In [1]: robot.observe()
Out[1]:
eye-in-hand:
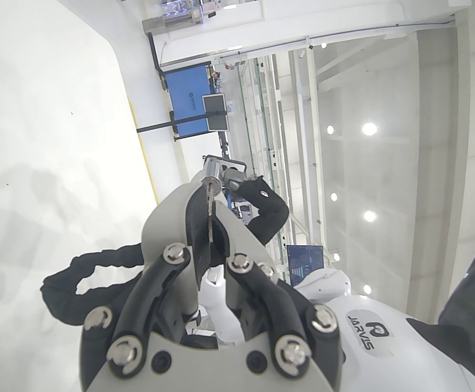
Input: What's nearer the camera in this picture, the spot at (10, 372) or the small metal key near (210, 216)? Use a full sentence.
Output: In this photo, of the spot at (10, 372) and the small metal key near (210, 216), the one closer to the camera is the small metal key near (210, 216).
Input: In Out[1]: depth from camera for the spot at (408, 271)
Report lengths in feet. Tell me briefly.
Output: The depth at the spot at (408, 271) is 15.0 feet.
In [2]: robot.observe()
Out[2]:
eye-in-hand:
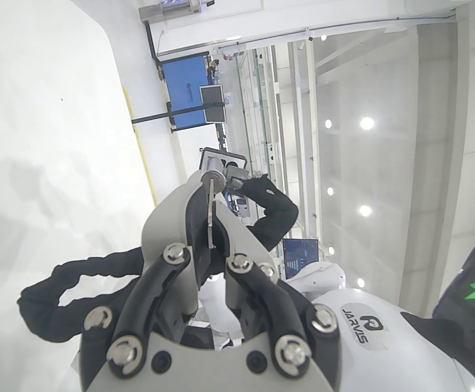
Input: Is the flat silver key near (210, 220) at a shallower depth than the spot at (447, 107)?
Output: yep
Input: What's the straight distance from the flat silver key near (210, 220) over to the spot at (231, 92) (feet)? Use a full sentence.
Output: The Euclidean distance from the flat silver key near (210, 220) to the spot at (231, 92) measures 19.9 feet.
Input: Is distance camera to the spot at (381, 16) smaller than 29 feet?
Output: yep
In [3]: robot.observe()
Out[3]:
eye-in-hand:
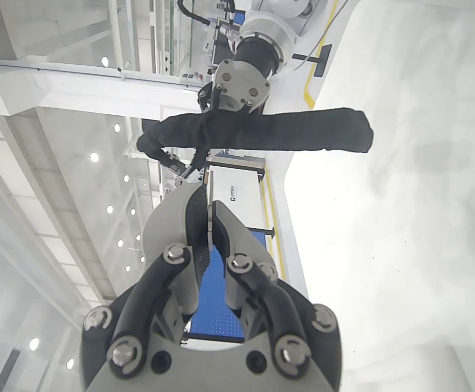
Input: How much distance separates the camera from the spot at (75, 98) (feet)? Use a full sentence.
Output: Measured from the camera, the spot at (75, 98) is 13.0 feet away.
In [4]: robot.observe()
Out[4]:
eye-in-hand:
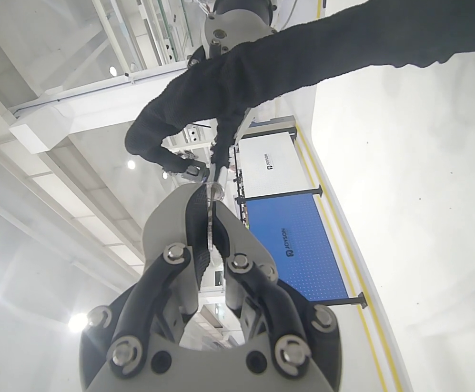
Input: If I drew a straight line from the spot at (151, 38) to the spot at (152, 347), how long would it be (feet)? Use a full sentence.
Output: Between the spot at (151, 38) and the spot at (152, 347), the distance is 20.8 feet.
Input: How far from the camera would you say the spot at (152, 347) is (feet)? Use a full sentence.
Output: In camera coordinates, the spot at (152, 347) has a depth of 0.2 feet.
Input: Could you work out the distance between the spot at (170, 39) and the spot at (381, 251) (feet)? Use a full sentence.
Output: The distance separating the spot at (170, 39) and the spot at (381, 251) is roughly 20.2 feet.
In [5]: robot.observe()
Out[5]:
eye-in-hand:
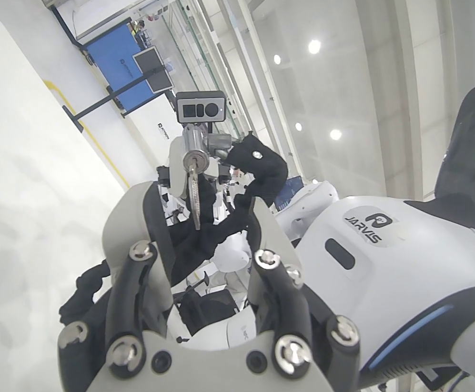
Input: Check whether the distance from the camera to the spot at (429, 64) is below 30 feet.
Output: yep
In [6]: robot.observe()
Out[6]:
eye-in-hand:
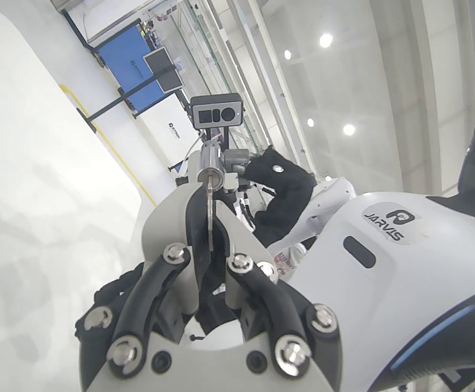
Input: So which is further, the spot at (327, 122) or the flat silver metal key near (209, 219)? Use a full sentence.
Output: Between the spot at (327, 122) and the flat silver metal key near (209, 219), the object deeper in the scene is the spot at (327, 122).
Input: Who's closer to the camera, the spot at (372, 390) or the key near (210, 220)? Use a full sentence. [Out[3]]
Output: Weighing the spot at (372, 390) against the key near (210, 220) for camera distance, the nearer is the key near (210, 220).
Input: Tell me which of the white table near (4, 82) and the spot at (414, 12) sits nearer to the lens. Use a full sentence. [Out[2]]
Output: Of the white table near (4, 82) and the spot at (414, 12), the lower depth value goes to the white table near (4, 82).
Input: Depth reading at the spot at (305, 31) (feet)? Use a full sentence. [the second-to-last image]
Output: Along the camera's viewing axis, the spot at (305, 31) is 14.3 feet out.
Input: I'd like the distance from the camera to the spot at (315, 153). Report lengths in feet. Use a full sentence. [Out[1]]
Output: In camera coordinates, the spot at (315, 153) has a depth of 18.6 feet.
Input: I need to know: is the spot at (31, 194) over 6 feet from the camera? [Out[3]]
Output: yep
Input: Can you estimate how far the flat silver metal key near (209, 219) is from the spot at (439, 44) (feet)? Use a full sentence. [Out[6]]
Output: As the crow flies, the spot at (439, 44) to the flat silver metal key near (209, 219) is 15.5 feet.
